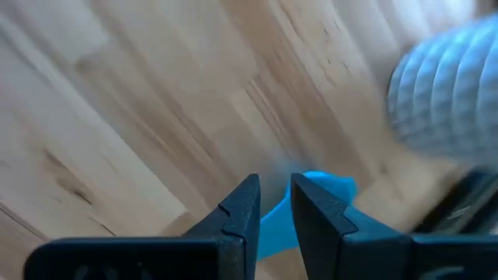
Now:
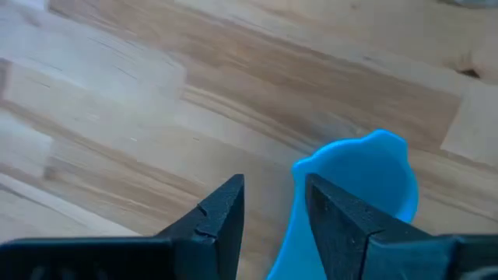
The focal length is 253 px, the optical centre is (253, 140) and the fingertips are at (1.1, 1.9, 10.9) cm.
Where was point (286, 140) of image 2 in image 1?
[288, 152]
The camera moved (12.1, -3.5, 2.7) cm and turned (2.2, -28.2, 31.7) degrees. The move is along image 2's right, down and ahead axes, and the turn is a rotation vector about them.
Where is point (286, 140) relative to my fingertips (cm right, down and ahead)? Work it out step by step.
In image 1: (288, 152)
Lens distortion: small
Without the rotation = (288, 152) rotated by (-2.2, 28.2, -31.7) degrees = (434, 101)
Disparity in x = 434 - 286 = 148 px
Pixels from centre = 434 - 253 = 181 px
Depth = (focal length * move right - pixels from centre * move ahead) / disparity = (253 * 12.1 - 181 * 2.7) / 148 = (3061.3 - 488.7) / 148 = 2572.6 / 148 = 17.4 cm
Right of the camera = (x - centre x) * depth / focal length = (286 - 253) * 17.4 / 253 = 2.3 cm
Down from the camera = (y - centre y) * depth / focal length = (140 - 140) * 17.4 / 253 = 0.0 cm
From the fingertips = (right, down, depth) - fingertips = (2.3, 0.0, 17.4) - (1.1, 1.9, 10.9) = (1.2, -1.9, 6.5) cm
Between the fingers? no
